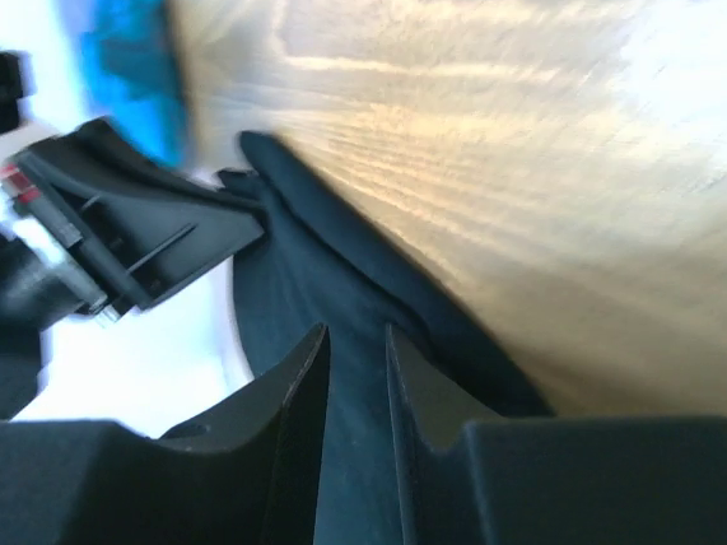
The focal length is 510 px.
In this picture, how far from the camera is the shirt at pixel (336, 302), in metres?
approx. 0.193 metres
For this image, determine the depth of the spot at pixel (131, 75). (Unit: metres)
approx. 0.459 metres
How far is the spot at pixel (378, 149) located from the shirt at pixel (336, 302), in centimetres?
approx. 6.4 centimetres
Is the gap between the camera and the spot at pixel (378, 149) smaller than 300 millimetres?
yes
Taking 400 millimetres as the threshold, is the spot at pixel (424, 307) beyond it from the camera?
no
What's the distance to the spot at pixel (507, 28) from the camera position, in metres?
approx. 0.097 metres
